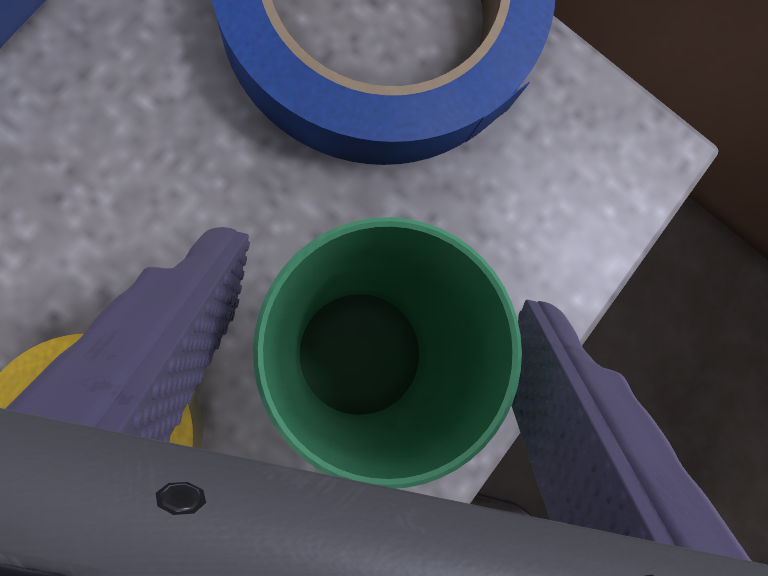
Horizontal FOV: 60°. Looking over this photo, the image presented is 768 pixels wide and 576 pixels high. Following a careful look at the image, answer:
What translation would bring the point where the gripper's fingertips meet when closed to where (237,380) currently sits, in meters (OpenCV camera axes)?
(-0.047, 0.025, 0.034)

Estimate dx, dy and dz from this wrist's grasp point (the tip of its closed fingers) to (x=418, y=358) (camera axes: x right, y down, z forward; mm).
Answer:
(13, 19, 39)

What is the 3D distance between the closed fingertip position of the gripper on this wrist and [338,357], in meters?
0.043

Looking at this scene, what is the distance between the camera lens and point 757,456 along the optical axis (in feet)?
3.708

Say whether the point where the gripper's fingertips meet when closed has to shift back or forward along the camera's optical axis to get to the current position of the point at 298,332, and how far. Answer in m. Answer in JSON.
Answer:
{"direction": "forward", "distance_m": 0.020}

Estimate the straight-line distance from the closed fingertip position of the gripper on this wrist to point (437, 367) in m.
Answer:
0.030

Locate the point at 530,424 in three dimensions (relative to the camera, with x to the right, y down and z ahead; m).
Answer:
(0.034, 0.032, 0.156)

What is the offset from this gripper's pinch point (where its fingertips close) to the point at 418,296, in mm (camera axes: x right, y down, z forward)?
(11, -2, 11)

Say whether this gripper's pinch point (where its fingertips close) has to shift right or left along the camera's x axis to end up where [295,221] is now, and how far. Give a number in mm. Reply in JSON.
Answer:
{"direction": "left", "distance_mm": 29}

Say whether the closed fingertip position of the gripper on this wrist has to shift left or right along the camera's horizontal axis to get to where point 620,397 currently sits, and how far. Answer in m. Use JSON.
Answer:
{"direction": "right", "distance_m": 0.050}

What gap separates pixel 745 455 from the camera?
1.128 metres

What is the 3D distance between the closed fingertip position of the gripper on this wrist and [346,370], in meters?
0.044

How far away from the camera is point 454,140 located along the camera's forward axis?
0.224 meters

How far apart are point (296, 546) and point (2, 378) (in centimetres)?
16.5

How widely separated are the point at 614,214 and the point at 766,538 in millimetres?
1128

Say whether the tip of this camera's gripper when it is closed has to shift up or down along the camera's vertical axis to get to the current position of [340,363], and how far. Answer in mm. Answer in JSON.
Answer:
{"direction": "down", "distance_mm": 20}

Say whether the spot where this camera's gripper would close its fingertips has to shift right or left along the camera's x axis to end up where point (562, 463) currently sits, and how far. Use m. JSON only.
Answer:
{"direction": "right", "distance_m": 0.037}

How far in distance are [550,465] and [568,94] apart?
0.153 m

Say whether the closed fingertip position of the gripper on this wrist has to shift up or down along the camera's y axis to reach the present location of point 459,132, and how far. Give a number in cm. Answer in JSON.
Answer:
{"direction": "up", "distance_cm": 5.5}

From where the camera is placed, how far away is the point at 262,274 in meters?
0.224
